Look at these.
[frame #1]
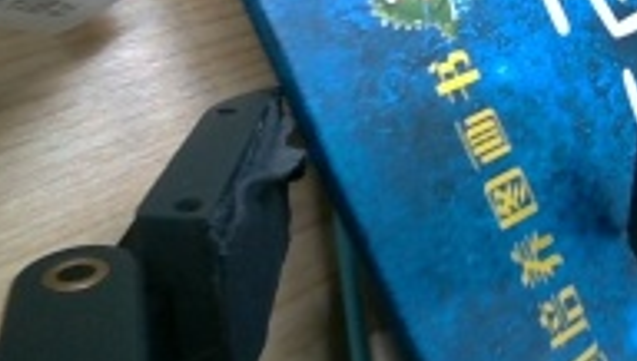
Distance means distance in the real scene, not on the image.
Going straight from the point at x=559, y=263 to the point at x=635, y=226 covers 0.6 inches.
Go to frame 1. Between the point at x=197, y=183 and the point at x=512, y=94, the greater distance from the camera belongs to the point at x=512, y=94.
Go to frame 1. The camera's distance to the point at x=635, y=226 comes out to 3.7 inches.
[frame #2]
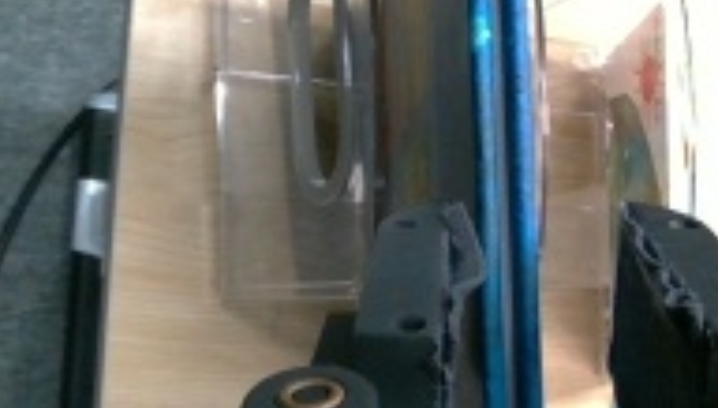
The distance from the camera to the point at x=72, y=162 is 37.5 inches.
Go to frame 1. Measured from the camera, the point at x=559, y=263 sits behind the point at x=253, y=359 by 1.0 inches.
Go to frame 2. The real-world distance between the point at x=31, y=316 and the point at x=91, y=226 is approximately 4.5 inches.
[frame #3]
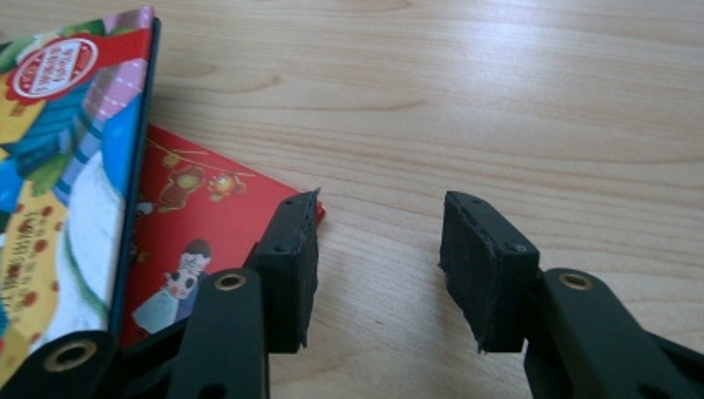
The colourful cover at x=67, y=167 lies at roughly 4.2 inches from the camera.
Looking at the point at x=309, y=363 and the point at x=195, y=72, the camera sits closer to the point at x=309, y=363.
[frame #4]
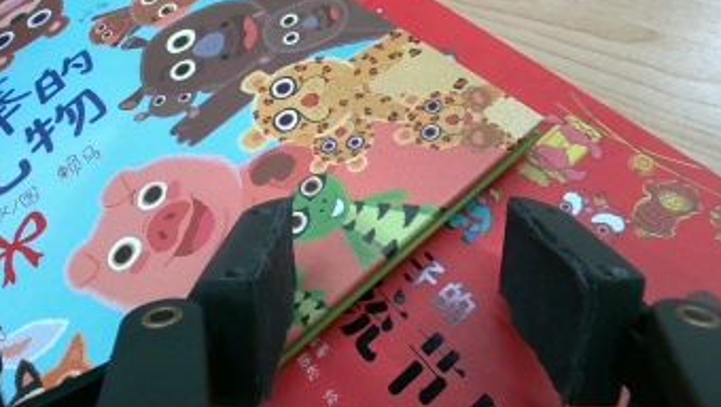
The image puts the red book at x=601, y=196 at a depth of 4.8 inches.
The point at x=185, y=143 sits 5.6 inches from the camera.
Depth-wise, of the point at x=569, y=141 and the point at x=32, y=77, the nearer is the point at x=569, y=141.
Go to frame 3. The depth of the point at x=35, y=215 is 3.9 inches.
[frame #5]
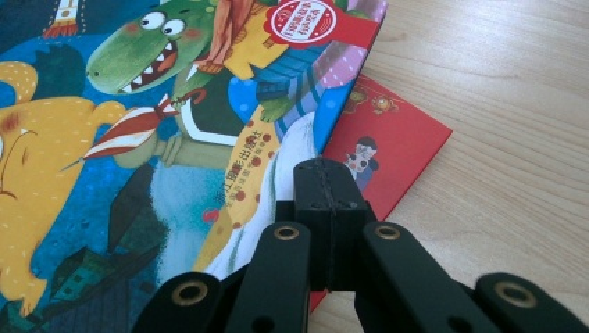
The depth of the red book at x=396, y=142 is 5.6 inches.
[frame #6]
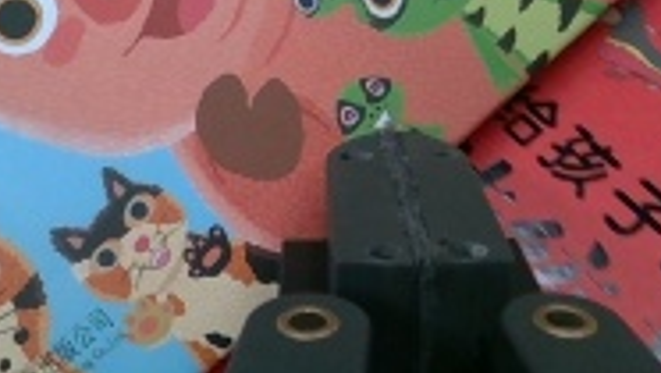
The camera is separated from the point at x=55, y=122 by 3.5 inches.
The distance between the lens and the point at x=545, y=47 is 4.7 inches.
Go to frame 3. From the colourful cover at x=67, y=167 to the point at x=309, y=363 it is 3.6 inches.
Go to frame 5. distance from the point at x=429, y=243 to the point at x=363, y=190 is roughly 1.5 inches
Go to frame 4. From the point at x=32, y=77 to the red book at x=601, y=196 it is 8.0 inches.
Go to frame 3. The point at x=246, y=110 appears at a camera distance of 6.1 inches.
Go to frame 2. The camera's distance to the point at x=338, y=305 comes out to 15.3 inches.
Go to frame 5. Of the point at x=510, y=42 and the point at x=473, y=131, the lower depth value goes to the point at x=473, y=131.
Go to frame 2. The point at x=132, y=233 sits 13.9 inches from the camera.
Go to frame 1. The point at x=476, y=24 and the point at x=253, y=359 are 2.4 inches apart.
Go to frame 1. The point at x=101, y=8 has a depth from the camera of 4.3 inches.
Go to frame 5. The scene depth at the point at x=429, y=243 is 5.2 inches.
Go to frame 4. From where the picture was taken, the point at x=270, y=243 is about 3.1 inches away.
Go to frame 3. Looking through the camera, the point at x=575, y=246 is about 4.4 inches away.
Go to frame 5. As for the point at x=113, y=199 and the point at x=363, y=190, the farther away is the point at x=363, y=190.
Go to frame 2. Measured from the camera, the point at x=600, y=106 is 16.5 inches away.
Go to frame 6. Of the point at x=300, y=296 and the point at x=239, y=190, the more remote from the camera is the point at x=239, y=190.
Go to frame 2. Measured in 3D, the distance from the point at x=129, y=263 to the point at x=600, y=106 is 9.6 inches.
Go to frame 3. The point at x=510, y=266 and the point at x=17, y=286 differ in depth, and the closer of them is the point at x=510, y=266.
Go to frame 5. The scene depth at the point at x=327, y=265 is 3.1 inches.
